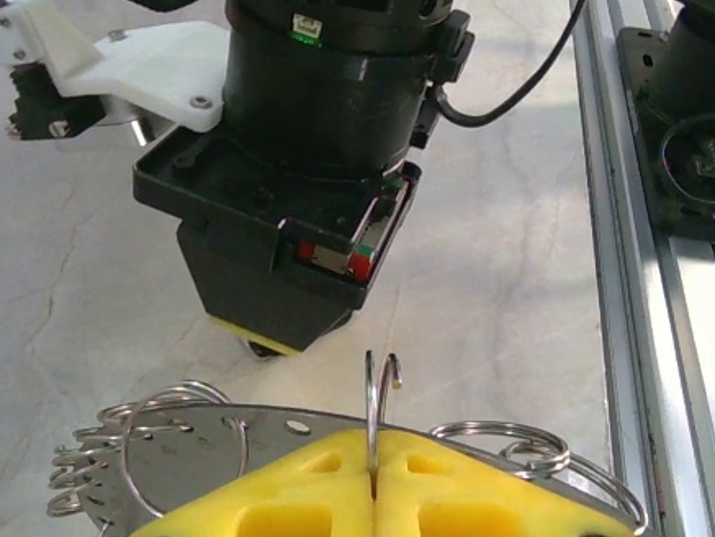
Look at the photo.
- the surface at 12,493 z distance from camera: 0.225 m.
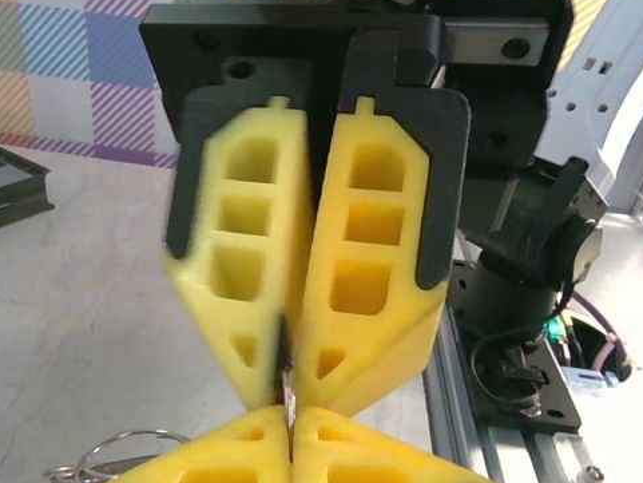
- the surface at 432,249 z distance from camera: 0.096 m.
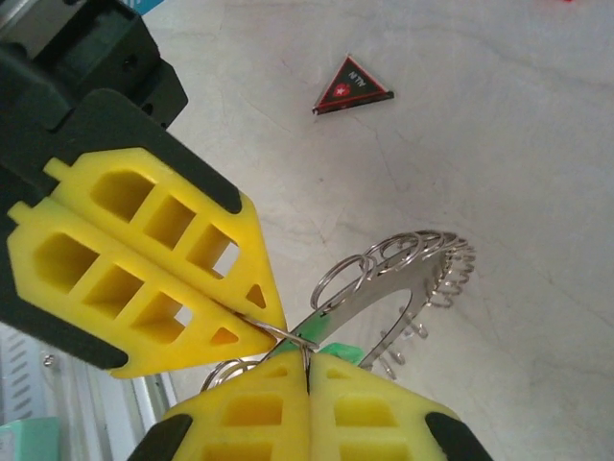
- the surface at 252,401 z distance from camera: 0.072 m.
